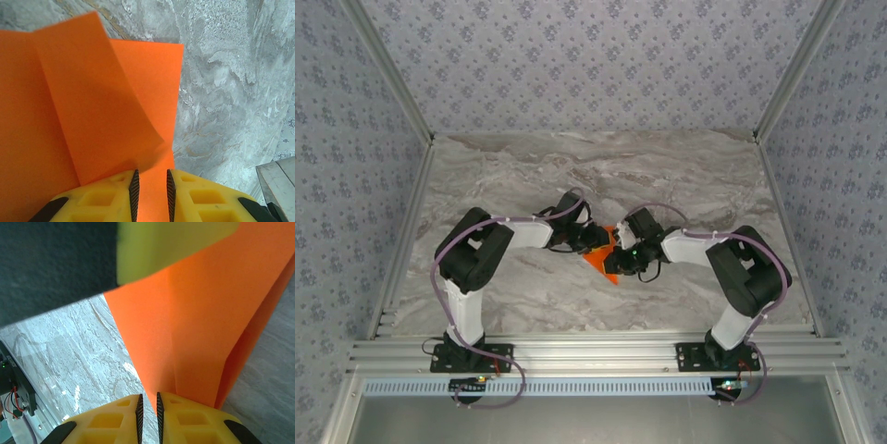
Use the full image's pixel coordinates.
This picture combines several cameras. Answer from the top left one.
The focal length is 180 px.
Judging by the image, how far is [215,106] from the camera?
14.6 cm

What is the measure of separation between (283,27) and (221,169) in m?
0.203

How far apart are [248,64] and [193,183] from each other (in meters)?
0.150

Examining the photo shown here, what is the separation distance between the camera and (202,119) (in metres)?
0.135

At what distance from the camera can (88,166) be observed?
77 millimetres

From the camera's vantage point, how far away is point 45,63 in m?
0.054

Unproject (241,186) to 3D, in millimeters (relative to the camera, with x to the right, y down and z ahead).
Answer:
(160, 130, 311)

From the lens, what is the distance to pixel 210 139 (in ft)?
0.517

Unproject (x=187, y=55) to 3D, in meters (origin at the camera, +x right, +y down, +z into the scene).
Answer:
(0.021, -0.031, 0.101)

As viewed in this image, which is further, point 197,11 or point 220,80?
point 220,80

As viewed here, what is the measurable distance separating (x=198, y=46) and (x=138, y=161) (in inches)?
2.93

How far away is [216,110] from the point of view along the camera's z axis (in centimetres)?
15.1

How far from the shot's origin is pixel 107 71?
70 mm

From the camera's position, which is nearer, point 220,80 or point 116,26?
point 116,26

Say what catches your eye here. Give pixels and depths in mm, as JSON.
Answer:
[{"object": "flat paper", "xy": [92, 102], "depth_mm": 70}]

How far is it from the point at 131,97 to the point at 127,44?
22mm

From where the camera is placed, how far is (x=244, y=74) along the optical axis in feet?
0.580
